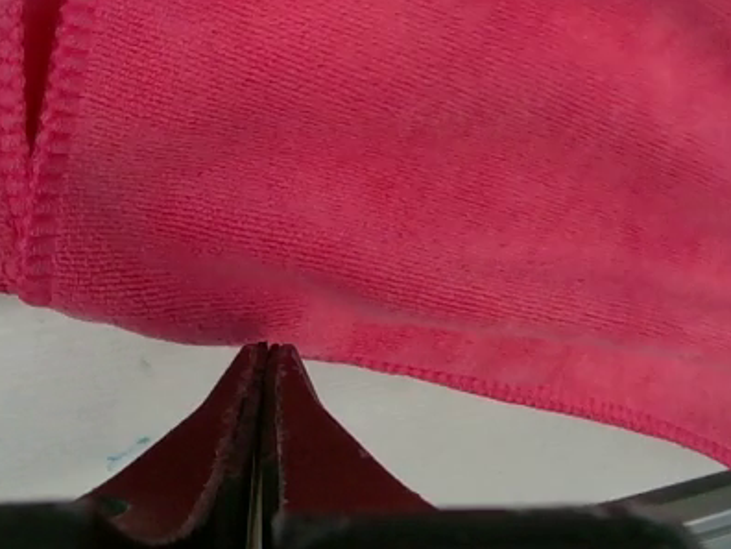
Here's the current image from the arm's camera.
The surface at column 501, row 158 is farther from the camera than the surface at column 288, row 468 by 3.0 in.
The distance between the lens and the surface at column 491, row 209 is 6.5 in.
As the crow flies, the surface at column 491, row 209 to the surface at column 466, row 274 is 0.6 in.
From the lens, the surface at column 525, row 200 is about 6.5 in away.
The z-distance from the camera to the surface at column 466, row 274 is 6.6 in.
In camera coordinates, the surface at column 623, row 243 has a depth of 7.1 in.
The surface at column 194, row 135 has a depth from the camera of 5.3 in.
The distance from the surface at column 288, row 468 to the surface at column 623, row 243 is 4.9 in.
